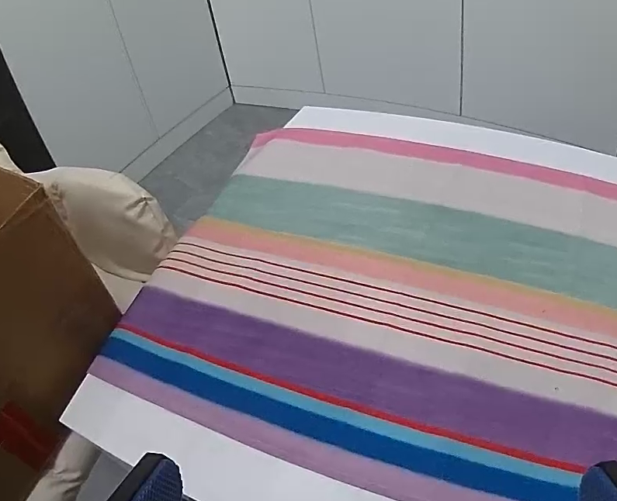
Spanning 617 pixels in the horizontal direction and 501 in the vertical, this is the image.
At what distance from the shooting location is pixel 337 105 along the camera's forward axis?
1.577 metres

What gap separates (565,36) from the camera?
3.231ft

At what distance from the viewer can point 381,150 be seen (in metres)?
0.589

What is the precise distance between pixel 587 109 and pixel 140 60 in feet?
4.344

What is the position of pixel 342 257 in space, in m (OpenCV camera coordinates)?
(0.033, 0.007, 0.468)

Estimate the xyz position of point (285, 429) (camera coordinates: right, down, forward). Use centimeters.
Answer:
(-2.0, 13.6, 35.0)

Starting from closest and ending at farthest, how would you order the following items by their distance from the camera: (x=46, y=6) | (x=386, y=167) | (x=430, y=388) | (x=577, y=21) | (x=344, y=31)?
1. (x=430, y=388)
2. (x=386, y=167)
3. (x=577, y=21)
4. (x=46, y=6)
5. (x=344, y=31)

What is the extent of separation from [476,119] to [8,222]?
127.0 centimetres

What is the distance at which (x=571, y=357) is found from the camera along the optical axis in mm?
342

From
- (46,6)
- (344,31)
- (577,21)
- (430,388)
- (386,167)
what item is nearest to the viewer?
(430,388)

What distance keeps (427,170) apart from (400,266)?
15.8 centimetres

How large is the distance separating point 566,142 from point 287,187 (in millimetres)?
987

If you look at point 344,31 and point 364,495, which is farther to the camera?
point 344,31

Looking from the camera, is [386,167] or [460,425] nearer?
[460,425]

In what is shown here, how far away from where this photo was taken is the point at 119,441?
368 millimetres

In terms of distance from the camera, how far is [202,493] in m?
0.323

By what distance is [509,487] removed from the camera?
0.920 feet

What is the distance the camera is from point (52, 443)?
42.2 cm

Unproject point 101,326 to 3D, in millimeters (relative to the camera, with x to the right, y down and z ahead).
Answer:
(-220, 72, 466)

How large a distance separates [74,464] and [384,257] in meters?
0.396

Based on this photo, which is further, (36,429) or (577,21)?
(577,21)

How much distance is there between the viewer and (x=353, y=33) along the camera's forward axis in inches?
52.76

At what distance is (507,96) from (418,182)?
866mm
